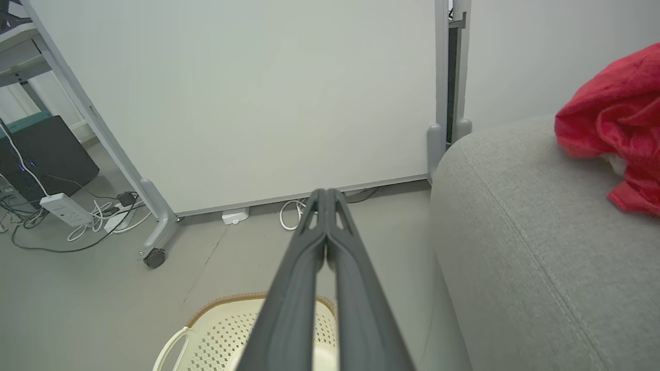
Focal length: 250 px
Prompt: I want to know how far the spot at pixel [87, 46] is from the camera.
1) 1.065 m 2) 1.828 m 3) 0.362 m 4) 0.621 m
Response: 4) 0.621 m

Prompt: Need to know the nearer one: the spot at pixel [481, 44] or the spot at pixel [75, 157].
1) the spot at pixel [481, 44] 2) the spot at pixel [75, 157]
Response: 1) the spot at pixel [481, 44]

Prompt: distance from camera to the spot at pixel [237, 48]?
1) 0.389 m 2) 0.613 m 3) 0.247 m
Response: 2) 0.613 m

Prompt: What's the camera-distance offset of the spot at pixel [94, 164] beyond the spot at pixel [491, 246]?
1) 14.047 m 2) 1.565 m 3) 6.759 m 4) 3.253 m
Response: 2) 1.565 m

